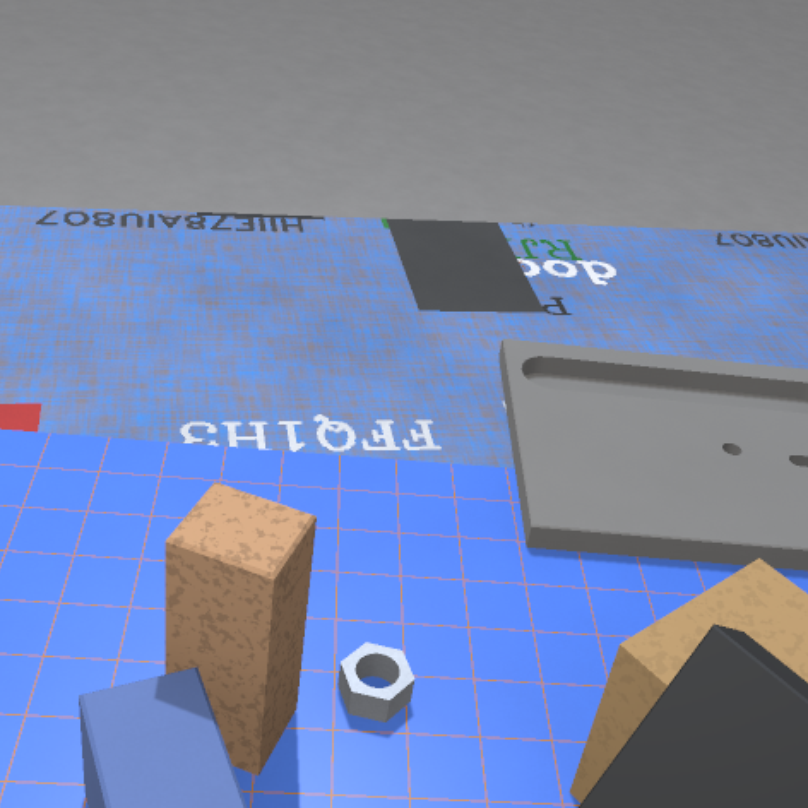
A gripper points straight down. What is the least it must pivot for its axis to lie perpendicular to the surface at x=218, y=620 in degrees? 90°
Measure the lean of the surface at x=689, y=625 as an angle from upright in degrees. 90°
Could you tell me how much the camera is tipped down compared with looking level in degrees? 35°
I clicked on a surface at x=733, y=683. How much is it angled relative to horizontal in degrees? 54°
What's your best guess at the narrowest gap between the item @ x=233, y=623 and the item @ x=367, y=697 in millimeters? 12 mm
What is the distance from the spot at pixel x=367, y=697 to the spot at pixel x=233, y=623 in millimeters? 52 mm
